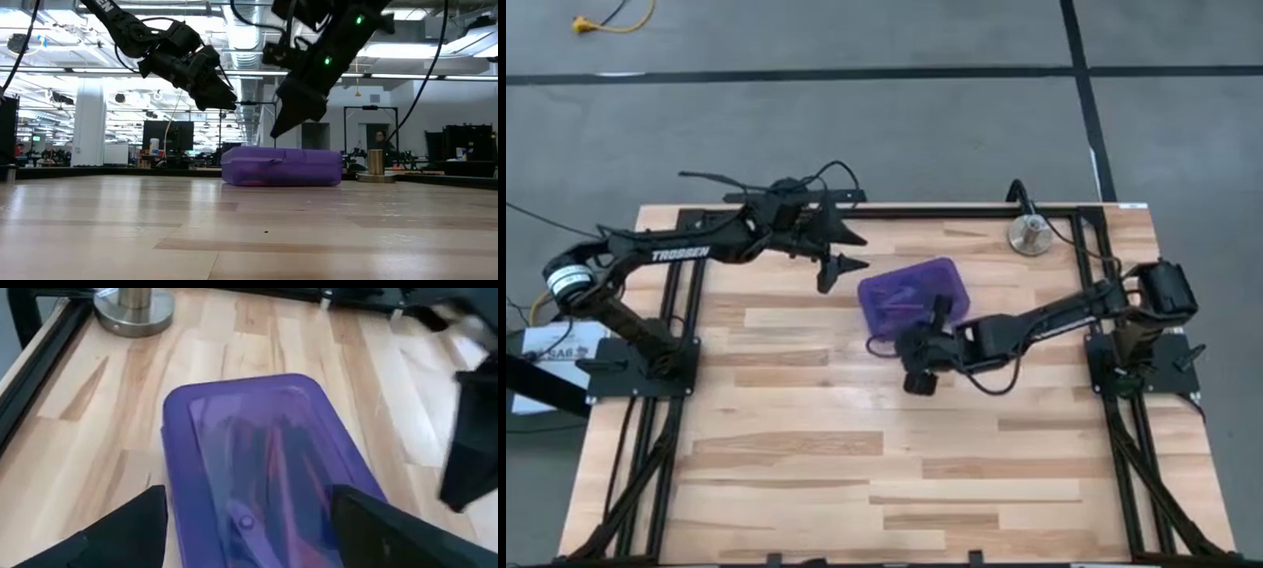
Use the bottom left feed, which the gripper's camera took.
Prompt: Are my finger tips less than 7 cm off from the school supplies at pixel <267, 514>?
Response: No.

